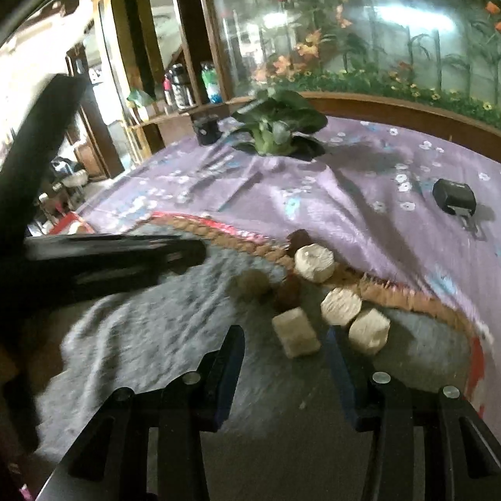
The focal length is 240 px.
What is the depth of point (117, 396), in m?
0.060
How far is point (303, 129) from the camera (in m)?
0.306
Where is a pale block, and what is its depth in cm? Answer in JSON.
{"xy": [296, 333], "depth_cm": 13.2}
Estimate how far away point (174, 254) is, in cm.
13.9
